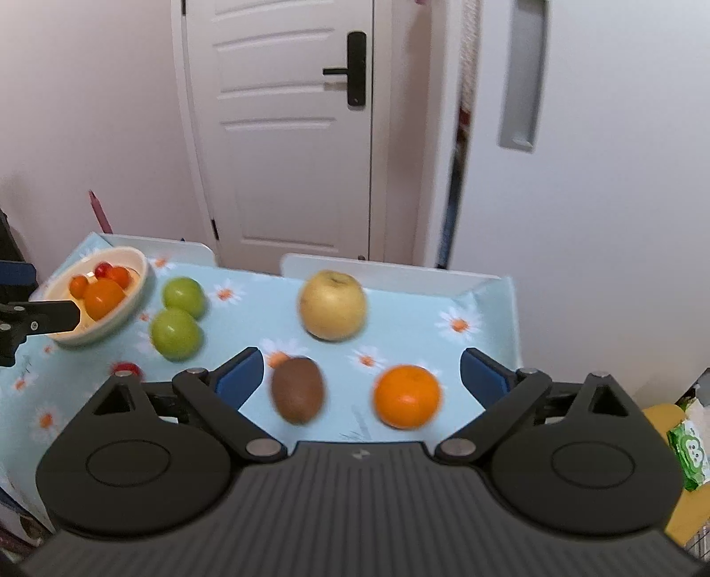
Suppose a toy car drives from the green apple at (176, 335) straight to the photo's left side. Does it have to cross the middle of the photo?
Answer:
No
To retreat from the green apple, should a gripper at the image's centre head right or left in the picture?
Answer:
Right
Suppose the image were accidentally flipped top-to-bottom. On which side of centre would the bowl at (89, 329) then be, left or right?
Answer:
Left
